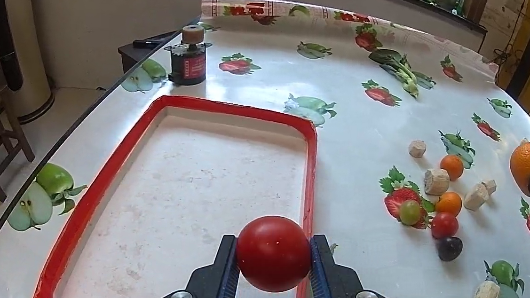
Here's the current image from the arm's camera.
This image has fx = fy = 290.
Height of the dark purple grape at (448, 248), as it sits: 2.3 cm
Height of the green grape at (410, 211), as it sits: 2.1 cm
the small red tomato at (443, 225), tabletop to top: 2.7 cm
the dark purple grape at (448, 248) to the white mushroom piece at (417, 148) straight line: 16.1 cm
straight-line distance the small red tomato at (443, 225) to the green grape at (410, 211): 4.1 cm
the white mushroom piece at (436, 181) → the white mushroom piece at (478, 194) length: 7.0 cm
